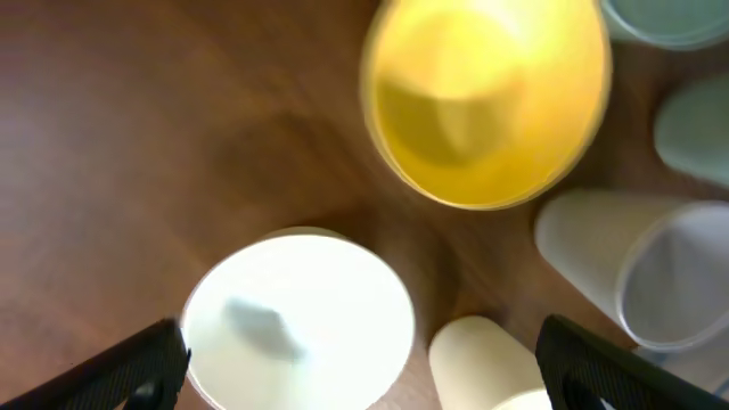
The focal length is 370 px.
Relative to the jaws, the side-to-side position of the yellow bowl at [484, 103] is 2.8 in to the right.
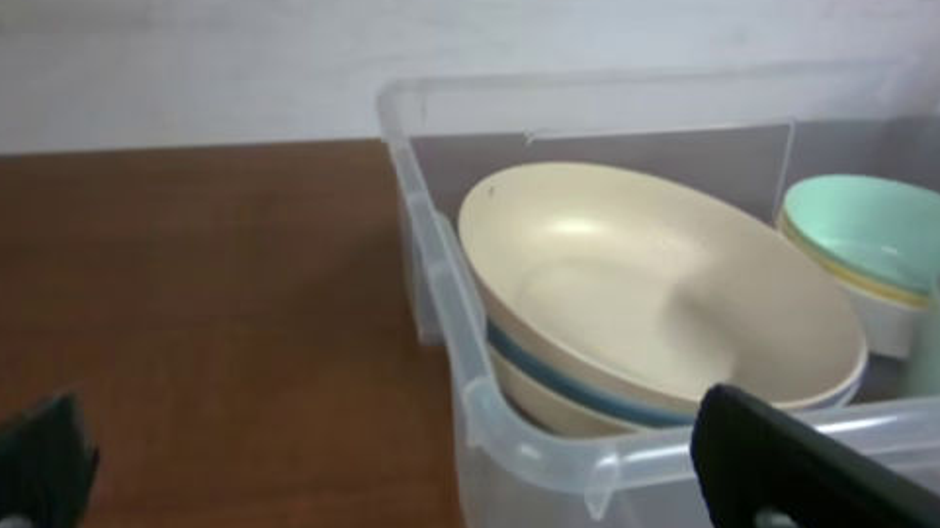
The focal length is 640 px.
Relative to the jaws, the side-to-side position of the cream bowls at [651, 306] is 5.9 in to the right.
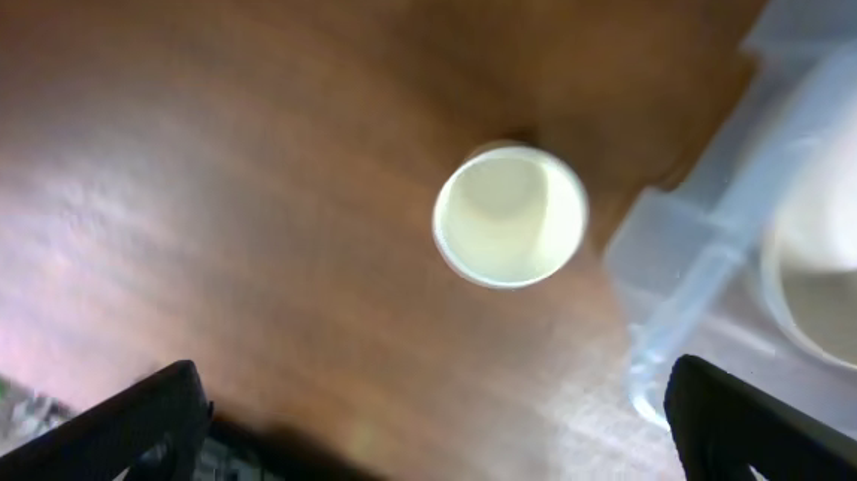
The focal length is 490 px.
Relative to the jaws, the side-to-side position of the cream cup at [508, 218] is 1.8 in to the right.
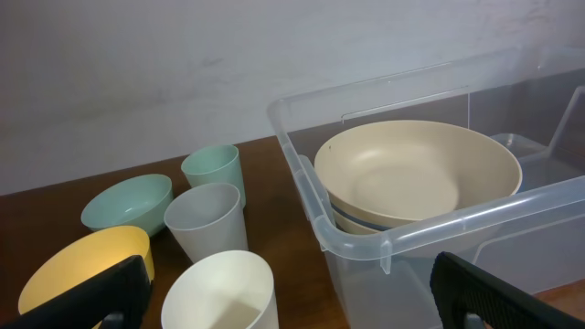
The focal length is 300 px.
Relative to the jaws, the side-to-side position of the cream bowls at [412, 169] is 6.2 in to the right.
